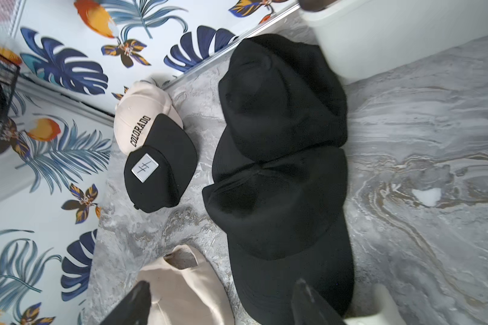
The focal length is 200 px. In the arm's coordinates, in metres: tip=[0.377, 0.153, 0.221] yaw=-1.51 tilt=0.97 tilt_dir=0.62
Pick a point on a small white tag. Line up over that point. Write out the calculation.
Small white tag: at (146, 165)
Where the gripper would land: (324, 265)
Error right in the image ≈ -0.323 m
Error up in the image ≈ 0.177 m
Image right, in the arm's axes = (cos(yaw), sin(yaw)) = (cos(-1.51), sin(-1.51)) = (0.061, -0.998)
Image up, in the arm's axes = (-sin(yaw), cos(yaw)) = (0.998, 0.061)
Move = error right * image right + error up * image up = -0.323 * (0.061, -0.998) + 0.177 * (0.998, 0.061) = (0.157, 0.333) m
New position = tip + move = (0.377, 0.153) + (0.157, 0.333) = (0.534, 0.486) m
Distance to move = sqrt(0.157^2 + 0.333^2) = 0.368 m
Already lined up (within 0.02 m)? 0.368 >= 0.02, so no
